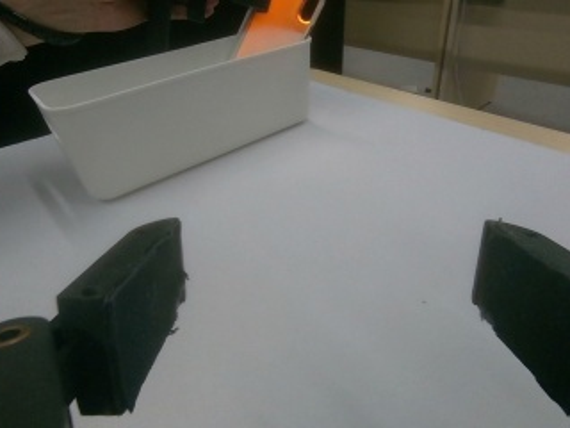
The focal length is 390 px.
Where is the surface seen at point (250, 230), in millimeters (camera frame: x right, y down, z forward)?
(-28, 14, 312)

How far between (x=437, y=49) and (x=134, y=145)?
1.508m

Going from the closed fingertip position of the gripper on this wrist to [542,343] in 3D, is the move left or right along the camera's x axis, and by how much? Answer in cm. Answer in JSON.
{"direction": "right", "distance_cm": 4.1}

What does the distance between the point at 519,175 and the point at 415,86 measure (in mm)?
1495

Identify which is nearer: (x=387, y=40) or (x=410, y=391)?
(x=410, y=391)

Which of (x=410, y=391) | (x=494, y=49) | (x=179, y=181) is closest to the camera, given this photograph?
(x=410, y=391)

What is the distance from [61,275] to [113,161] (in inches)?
4.16

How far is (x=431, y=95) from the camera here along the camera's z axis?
5.345ft

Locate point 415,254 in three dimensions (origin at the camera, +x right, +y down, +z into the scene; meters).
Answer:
(0.094, 0.029, 0.275)

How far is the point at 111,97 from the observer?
315 mm

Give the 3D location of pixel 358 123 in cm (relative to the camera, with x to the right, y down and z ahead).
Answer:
(8.8, -10.7, 45.9)

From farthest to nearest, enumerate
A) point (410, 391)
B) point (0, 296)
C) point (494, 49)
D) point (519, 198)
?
point (494, 49)
point (519, 198)
point (0, 296)
point (410, 391)

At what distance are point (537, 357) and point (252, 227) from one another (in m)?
0.249

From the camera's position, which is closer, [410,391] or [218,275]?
[410,391]

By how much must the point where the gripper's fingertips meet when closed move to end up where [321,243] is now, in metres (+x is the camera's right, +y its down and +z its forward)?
(0.016, 0.016, 0.181)

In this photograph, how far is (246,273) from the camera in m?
0.273

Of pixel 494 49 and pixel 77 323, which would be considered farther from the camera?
pixel 494 49

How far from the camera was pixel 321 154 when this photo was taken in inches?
15.94

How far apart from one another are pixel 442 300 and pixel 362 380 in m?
0.076

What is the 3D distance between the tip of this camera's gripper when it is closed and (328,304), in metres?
0.143

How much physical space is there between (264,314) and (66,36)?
333 millimetres

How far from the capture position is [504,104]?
186.6cm

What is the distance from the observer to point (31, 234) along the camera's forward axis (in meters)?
0.327

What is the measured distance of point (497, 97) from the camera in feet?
6.148

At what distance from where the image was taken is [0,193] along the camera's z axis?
385mm

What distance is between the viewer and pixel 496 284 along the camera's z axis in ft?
0.299

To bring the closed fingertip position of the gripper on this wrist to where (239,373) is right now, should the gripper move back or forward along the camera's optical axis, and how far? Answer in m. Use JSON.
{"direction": "forward", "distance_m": 0.099}
